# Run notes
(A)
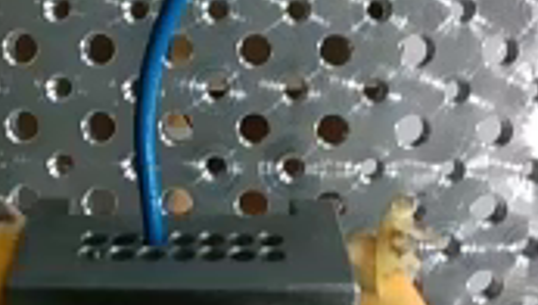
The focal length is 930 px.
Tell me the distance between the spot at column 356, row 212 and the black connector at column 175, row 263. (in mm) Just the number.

135

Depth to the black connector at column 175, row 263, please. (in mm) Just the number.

115

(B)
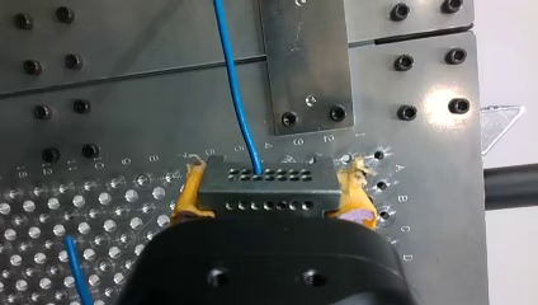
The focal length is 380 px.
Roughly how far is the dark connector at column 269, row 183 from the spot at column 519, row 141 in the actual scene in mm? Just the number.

238

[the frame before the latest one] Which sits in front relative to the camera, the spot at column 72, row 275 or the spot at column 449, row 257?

spot at column 72, row 275

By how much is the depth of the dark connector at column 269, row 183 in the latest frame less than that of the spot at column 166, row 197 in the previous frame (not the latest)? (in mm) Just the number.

130

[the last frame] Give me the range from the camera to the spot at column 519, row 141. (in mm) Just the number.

270

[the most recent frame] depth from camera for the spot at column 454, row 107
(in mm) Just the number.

236

